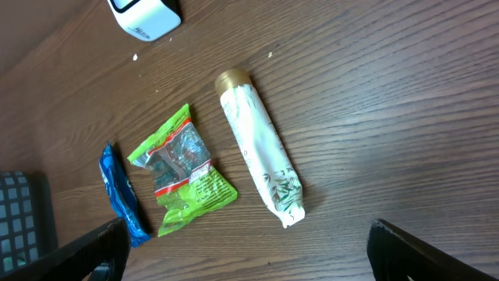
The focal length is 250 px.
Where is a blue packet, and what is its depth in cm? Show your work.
Location: (120, 192)
Edge pixels: (103, 152), (140, 242)
Span in the image = √((140 − 103)² + (242 − 152)²) = 97 px
Actual span ≈ 18.1 cm
Depth = focal length × actual span ÷ span in the image = 250 × 18.1 ÷ 97 = 46.6 cm
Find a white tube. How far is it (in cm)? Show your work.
Location: (274, 176)
Edge pixels: (224, 73), (296, 222)
Span in the image = √((296 − 224)² + (222 − 73)²) = 165 px
Actual span ≈ 20.0 cm
Depth = focal length × actual span ÷ span in the image = 250 × 20.0 ÷ 165 = 30.3 cm
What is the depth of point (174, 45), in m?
0.420
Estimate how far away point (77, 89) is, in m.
0.559
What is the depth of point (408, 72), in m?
0.267
